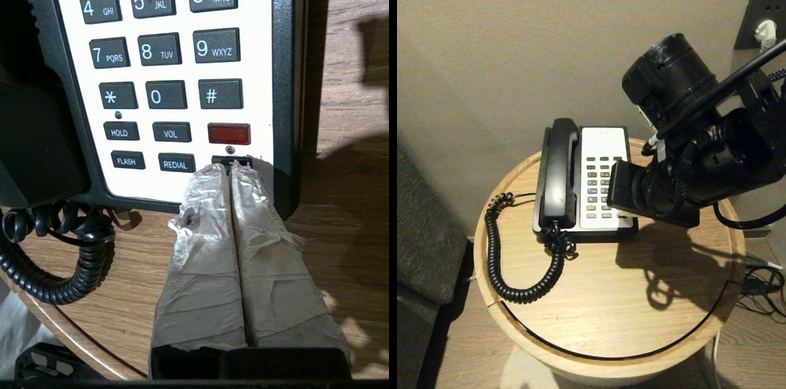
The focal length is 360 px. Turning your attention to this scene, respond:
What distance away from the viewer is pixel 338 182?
14.6 centimetres

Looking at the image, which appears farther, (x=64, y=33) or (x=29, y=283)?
(x=29, y=283)

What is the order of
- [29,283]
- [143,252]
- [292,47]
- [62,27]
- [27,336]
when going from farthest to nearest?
[27,336]
[29,283]
[143,252]
[62,27]
[292,47]

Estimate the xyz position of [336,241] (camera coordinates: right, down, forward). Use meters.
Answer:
(0.061, 0.020, 0.155)

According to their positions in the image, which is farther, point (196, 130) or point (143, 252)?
point (143, 252)

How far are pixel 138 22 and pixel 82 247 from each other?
0.12m

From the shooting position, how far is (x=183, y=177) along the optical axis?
5.36 inches

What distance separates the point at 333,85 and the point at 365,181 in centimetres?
4.0

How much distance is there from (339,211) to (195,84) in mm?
82

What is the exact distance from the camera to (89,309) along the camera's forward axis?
24.6cm

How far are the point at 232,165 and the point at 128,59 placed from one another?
0.163 feet

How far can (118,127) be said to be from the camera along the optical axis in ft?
0.44

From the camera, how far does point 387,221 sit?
144 mm

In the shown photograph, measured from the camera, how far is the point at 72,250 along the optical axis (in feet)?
0.75

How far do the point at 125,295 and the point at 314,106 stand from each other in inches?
6.22

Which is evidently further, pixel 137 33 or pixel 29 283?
pixel 29 283

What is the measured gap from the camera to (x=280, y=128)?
0.369 ft

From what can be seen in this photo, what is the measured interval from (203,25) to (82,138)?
0.07 metres

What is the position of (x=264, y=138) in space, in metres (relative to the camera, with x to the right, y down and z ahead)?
(0.022, -0.018, 0.116)

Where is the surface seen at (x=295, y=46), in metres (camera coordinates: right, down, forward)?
(0.029, -0.042, 0.101)

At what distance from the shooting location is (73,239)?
0.592 ft

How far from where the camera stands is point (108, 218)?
18.9cm

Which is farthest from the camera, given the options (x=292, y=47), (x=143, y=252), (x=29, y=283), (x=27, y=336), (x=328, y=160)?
(x=27, y=336)
